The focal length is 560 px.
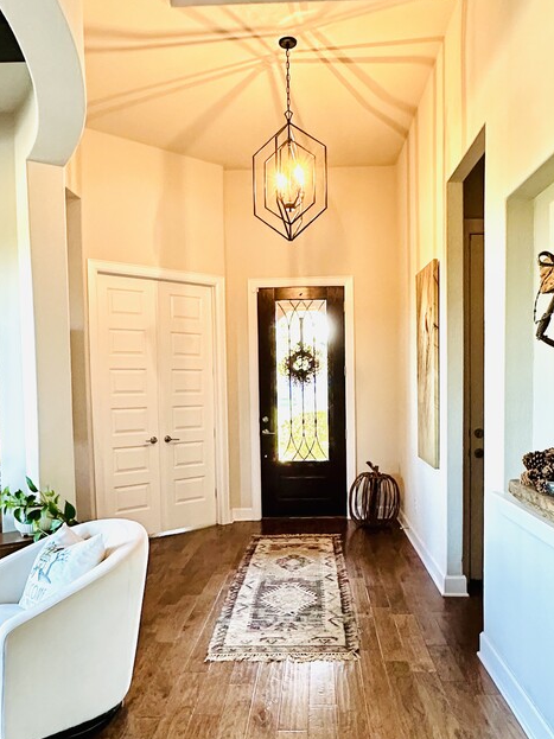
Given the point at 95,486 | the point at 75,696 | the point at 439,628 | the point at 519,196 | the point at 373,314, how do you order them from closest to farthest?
the point at 75,696
the point at 519,196
the point at 439,628
the point at 95,486
the point at 373,314

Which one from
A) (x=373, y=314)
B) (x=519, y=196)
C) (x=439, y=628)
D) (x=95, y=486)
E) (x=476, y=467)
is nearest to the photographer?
(x=519, y=196)

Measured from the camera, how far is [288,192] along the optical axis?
3820 mm

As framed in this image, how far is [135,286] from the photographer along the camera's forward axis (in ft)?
16.0

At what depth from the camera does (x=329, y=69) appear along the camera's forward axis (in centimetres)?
381

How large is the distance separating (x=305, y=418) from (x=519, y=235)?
335cm

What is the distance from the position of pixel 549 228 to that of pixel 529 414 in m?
0.78

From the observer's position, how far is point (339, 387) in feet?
18.0

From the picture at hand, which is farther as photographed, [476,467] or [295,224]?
[295,224]

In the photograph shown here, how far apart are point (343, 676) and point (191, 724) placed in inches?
28.1

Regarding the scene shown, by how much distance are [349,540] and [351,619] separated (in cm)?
159

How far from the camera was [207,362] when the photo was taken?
17.4ft

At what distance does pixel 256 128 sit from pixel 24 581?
3724mm

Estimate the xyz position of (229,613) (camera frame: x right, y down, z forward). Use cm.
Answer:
(-28, 145, 323)

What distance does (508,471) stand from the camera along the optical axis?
2417 millimetres

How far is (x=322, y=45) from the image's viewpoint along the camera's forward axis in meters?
3.55

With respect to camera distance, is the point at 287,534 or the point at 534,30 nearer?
the point at 534,30

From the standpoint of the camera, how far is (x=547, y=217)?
230cm

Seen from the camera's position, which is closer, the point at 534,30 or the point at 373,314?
the point at 534,30

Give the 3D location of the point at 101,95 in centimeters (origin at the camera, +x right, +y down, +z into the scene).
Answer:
(-121, -188, 409)

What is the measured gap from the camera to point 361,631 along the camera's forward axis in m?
2.91

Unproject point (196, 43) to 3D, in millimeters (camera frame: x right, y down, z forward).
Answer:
(-472, -1926, 3510)

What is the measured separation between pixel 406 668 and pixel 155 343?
3384 millimetres
